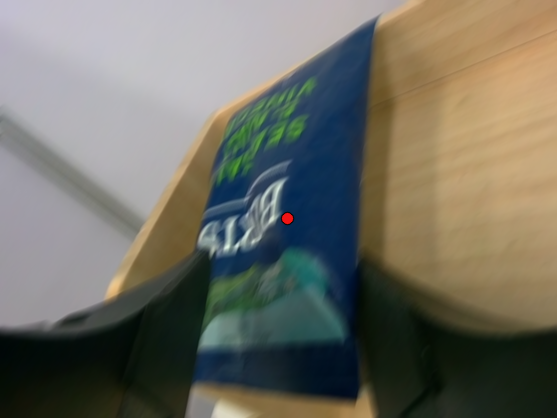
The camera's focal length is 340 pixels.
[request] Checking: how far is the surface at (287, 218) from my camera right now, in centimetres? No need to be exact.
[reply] 13 cm
